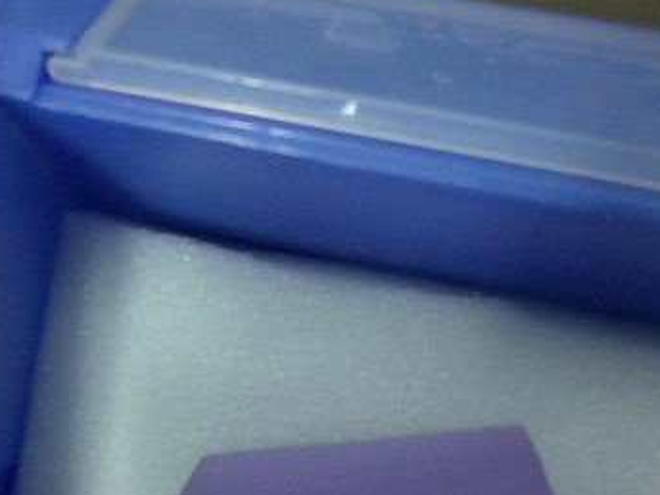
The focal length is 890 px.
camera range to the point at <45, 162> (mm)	177
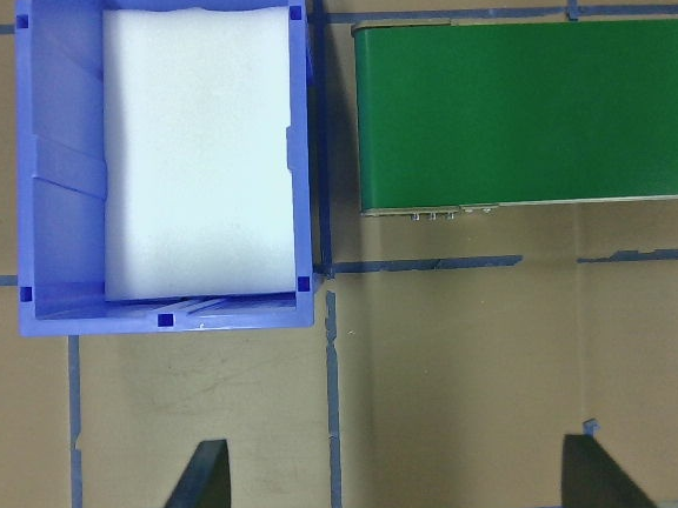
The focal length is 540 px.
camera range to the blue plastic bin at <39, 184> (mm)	411
